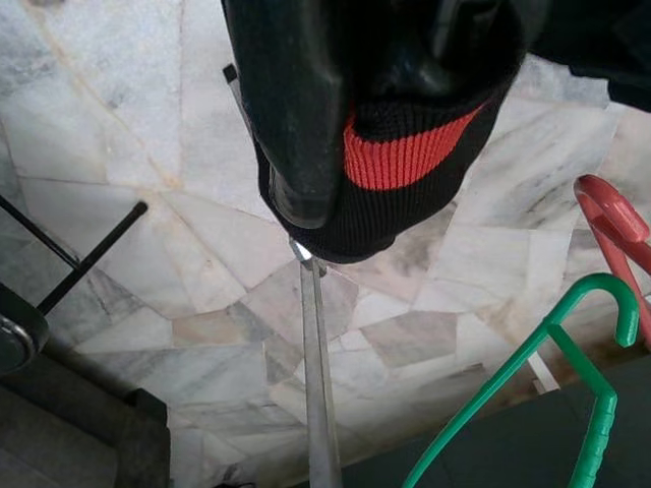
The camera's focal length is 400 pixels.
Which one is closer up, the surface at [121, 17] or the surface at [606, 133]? The surface at [121, 17].
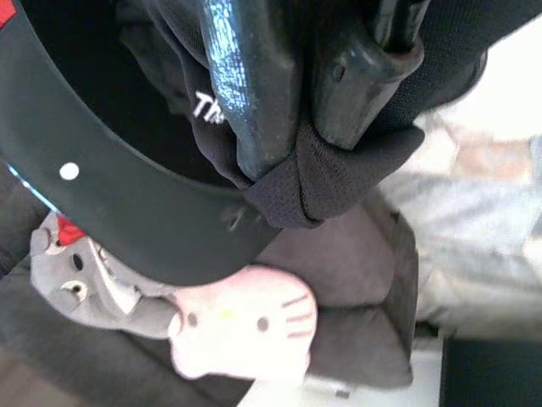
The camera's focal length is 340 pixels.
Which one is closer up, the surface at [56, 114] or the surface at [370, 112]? The surface at [370, 112].
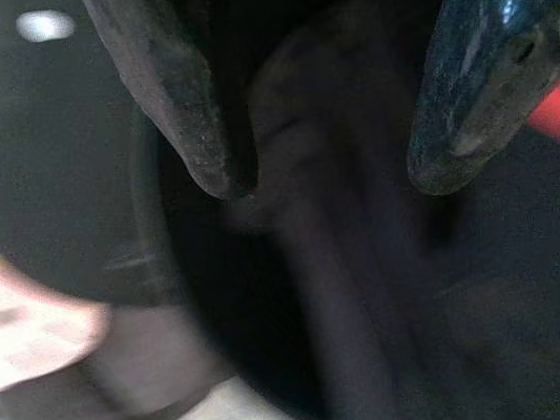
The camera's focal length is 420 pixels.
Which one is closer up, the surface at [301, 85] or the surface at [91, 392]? The surface at [301, 85].
